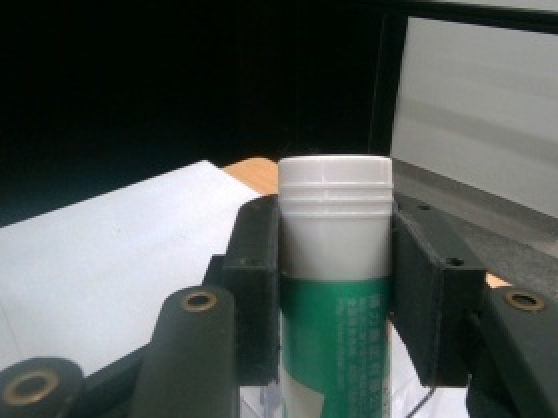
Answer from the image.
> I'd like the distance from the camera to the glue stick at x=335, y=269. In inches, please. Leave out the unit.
4
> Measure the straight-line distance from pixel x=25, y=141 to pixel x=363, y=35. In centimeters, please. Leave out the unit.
94
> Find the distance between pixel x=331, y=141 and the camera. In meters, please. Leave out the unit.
1.50
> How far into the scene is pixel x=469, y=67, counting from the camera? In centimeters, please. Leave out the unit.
156
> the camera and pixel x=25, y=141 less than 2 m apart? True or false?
true
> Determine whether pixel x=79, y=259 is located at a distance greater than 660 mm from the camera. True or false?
false
